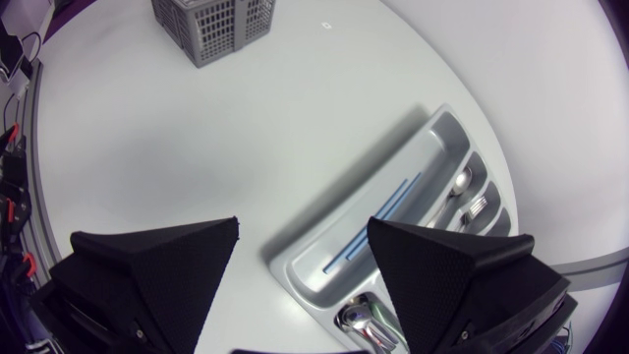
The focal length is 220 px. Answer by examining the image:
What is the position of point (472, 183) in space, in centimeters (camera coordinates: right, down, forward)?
(29.0, 3.1, 30.9)

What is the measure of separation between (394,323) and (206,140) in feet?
1.114

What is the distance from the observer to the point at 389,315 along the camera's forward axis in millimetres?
219

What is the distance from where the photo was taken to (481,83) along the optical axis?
413 millimetres

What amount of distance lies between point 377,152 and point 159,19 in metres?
0.458

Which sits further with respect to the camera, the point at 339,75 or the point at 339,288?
the point at 339,75

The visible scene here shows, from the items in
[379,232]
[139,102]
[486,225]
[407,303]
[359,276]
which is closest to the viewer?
[407,303]

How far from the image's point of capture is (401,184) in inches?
11.99

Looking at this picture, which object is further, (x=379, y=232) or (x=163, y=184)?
(x=163, y=184)

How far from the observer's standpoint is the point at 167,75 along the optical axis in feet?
0.897

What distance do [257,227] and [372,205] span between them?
0.497 feet

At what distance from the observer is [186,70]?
0.928 feet

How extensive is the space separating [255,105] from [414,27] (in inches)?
19.84

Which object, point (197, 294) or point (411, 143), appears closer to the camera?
point (197, 294)

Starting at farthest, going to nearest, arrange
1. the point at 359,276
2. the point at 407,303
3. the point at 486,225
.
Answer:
1. the point at 486,225
2. the point at 359,276
3. the point at 407,303

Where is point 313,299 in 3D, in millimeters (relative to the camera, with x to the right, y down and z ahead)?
(8, 148, 216)

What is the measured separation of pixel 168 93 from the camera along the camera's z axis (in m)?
0.266

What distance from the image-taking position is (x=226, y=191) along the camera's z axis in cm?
24.9

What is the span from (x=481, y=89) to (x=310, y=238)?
56.7 centimetres

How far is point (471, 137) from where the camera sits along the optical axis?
0.300 m

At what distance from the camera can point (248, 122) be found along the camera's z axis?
0.920 feet

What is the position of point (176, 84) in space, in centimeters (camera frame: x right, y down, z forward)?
(-18.9, -12.0, 27.3)

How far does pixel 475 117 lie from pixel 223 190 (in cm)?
55.1
